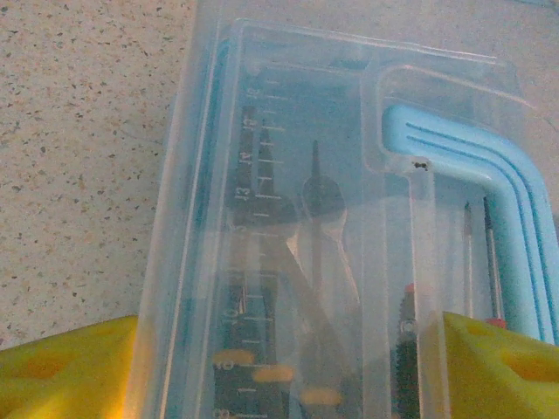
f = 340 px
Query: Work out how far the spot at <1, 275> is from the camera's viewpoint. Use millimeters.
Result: About 171 millimeters
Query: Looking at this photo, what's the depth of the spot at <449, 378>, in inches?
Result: About 3.0 inches
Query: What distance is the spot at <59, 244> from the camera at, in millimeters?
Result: About 183 millimeters
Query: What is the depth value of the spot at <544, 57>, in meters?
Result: About 0.380 meters
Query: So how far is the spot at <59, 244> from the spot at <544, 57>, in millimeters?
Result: About 500 millimeters
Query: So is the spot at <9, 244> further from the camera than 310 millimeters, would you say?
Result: No
